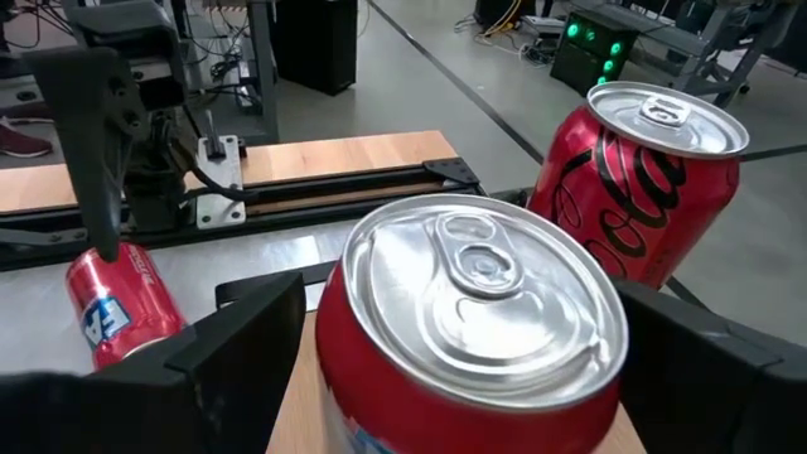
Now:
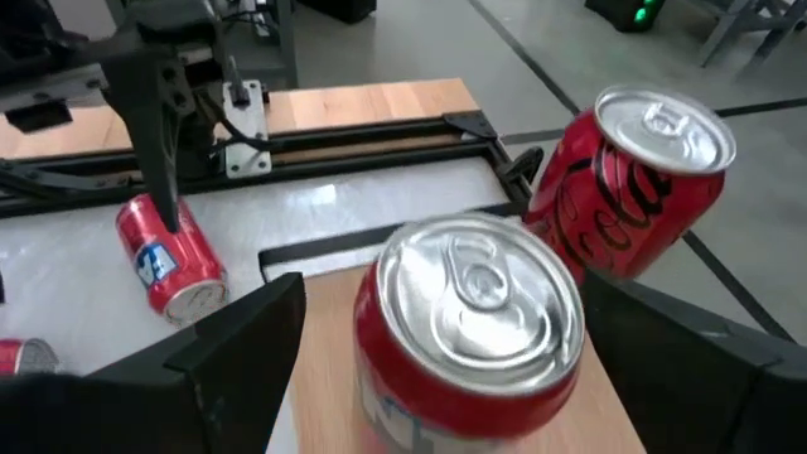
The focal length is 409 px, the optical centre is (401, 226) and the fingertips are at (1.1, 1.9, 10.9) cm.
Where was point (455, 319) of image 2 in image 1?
[450, 312]
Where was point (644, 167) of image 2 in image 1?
[653, 151]
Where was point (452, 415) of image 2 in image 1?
[458, 442]
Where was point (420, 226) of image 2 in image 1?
[399, 209]
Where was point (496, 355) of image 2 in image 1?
[511, 355]
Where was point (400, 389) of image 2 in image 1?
[378, 417]
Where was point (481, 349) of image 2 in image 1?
[490, 349]
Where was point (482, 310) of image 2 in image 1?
[486, 298]
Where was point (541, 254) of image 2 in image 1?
[552, 235]
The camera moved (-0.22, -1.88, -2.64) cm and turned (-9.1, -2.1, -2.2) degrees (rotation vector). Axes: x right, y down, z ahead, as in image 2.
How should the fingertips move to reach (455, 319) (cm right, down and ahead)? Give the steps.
Same point in image 1: (450, 312)
Lens distortion: small
Without the rotation = (450, 312) rotated by (9.1, 2.1, 2.2) degrees = (462, 248)
Parallax in y = 248 − 319 = -71 px
Pixels from centre = 248 − 226 = 22 px
Depth = (focal length × move down − pixels from centre × move ahead) ÷ parallax = (409 × (-1.88) − 22 × (-2.64)) ÷ (-71) = (-768.92 − (-58.08)) ÷ (-71) = -710.84 ÷ (-71) = 10.0 cm
Right of the camera = (x − centre x) × depth ÷ focal length = (455 − 401) × 10.0 ÷ 409 = 1.3 cm
Down from the camera = (y − centre y) × depth ÷ focal length = (319 − 226) × 10.0 ÷ 409 = 2.3 cm
From the fingertips = (right, down, depth) − fingertips = (1.3, 2.3, 10.0) − (1.1, 1.9, 10.9) = (0.2, 0.4, -0.9) cm
Between the fingers? yes
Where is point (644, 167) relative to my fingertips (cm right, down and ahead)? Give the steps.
Same point in image 1: (653, 151)
Lens distortion: small
Without the rotation = (653, 151) rotated by (9.1, 2.1, 2.2) degrees = (690, 89)
Parallax in y = 89 − 167 = -78 px
Pixels from centre = 89 − 226 = -137 px
Depth = (focal length × move down − pixels from centre × move ahead) ÷ parallax = (409 × (-1.88) − (-137) × (-2.64)) ÷ (-78) = (-768.92 − 361.68) ÷ (-78) = -1130.6 ÷ (-78) = 14.5 cm
Right of the camera = (x − centre x) × depth ÷ focal length = (644 − 401) × 14.5 ÷ 409 = 8.6 cm
Down from the camera = (y − centre y) × depth ÷ focal length = (167 − 226) × 14.5 ÷ 409 = -2.1 cm
From the fingertips = (right, down, depth) − fingertips = (8.6, -2.1, 14.5) − (1.1, 1.9, 10.9) = (7.5, -4.0, 3.6) cm
Between the fingers? no
